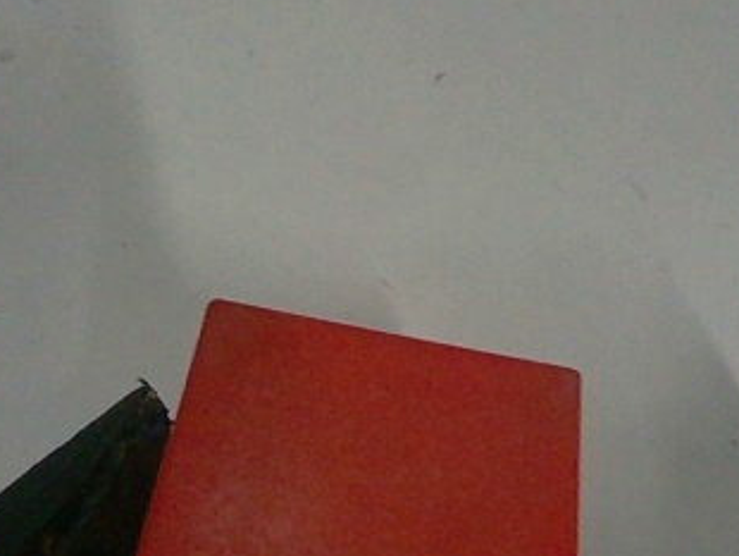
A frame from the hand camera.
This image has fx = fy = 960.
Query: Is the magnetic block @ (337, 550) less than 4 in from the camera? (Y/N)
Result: Y
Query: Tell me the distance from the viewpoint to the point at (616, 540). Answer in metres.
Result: approx. 0.112 m
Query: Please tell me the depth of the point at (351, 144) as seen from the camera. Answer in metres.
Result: approx. 0.139 m
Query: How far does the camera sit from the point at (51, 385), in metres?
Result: approx. 0.113 m
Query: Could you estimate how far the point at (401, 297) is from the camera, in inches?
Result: approx. 5.0 in
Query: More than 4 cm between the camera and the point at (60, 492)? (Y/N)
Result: Y
